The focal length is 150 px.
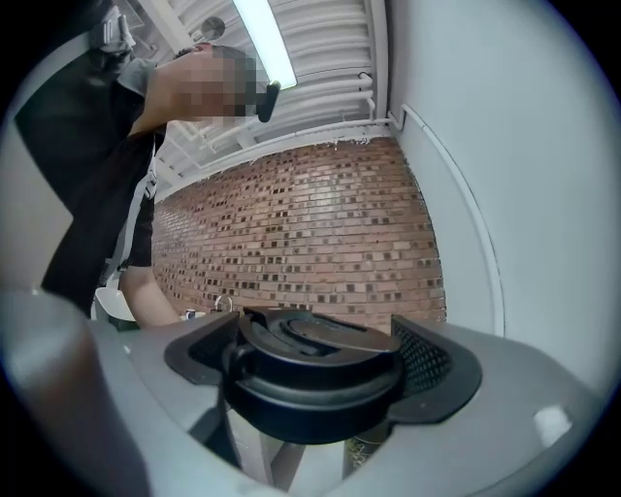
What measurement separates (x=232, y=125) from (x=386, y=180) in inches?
64.15

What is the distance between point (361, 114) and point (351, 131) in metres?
0.36

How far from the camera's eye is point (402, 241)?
81.5 centimetres

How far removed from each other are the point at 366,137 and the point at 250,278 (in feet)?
5.15

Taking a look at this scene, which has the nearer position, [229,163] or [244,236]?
[244,236]

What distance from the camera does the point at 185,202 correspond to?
1573mm

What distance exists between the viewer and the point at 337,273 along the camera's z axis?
849mm

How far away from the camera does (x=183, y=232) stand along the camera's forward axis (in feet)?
4.47

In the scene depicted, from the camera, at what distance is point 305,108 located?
41.28 inches

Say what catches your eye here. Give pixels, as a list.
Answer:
- lid (314,374)

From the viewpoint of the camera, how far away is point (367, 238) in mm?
873

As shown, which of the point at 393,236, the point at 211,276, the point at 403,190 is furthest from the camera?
the point at 211,276

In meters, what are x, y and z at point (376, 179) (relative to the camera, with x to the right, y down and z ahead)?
(0.455, -0.488, 0.990)

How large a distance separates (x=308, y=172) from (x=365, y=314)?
44.46 inches

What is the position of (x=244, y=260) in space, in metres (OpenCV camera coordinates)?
(-0.528, 0.115, 1.027)

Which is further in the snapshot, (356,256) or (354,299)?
(356,256)

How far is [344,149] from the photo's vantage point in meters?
1.16

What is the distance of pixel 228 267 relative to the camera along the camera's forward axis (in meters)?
1.04
